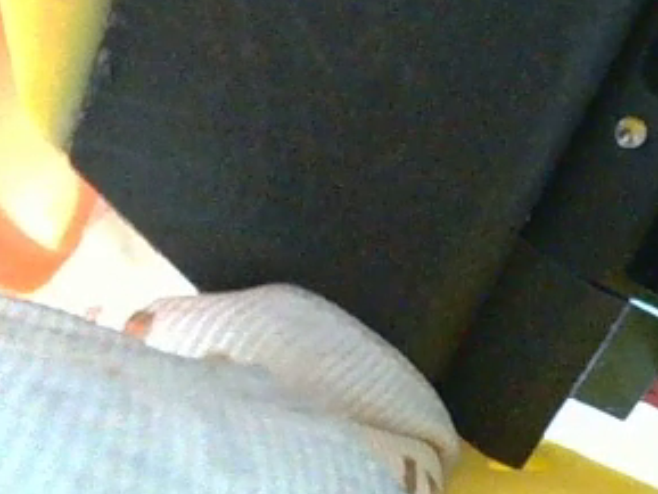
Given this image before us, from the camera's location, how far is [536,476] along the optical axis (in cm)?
7.6

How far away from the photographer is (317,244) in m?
0.077

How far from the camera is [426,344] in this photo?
0.077 meters

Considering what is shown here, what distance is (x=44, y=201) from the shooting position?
207 millimetres

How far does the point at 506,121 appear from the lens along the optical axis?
6.5cm

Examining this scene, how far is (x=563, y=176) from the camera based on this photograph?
0.219 feet

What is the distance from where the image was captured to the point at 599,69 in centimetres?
6.1
